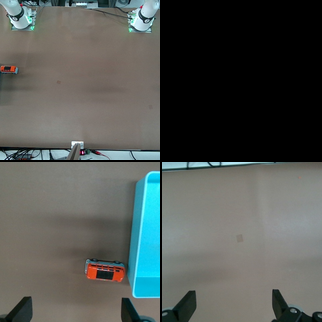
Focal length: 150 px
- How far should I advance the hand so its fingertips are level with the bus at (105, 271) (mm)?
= 257
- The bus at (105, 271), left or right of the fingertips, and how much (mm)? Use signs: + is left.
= -61
